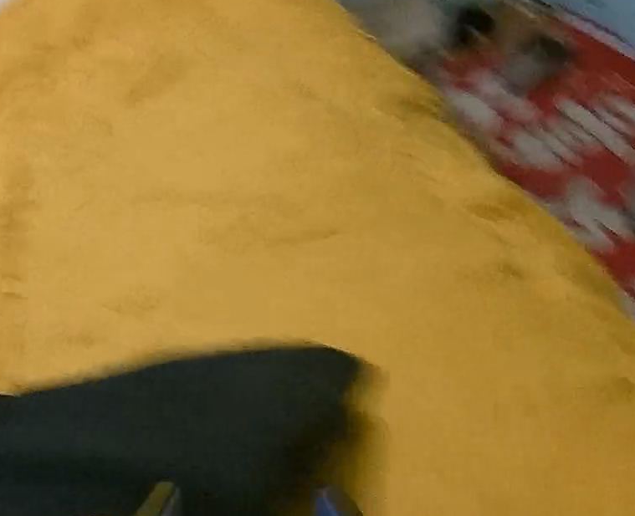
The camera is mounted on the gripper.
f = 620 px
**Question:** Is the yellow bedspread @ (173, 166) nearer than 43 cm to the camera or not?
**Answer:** no

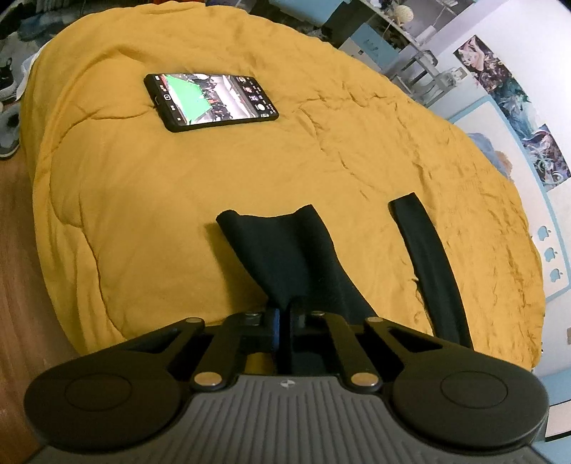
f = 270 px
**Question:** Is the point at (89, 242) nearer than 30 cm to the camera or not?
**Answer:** yes

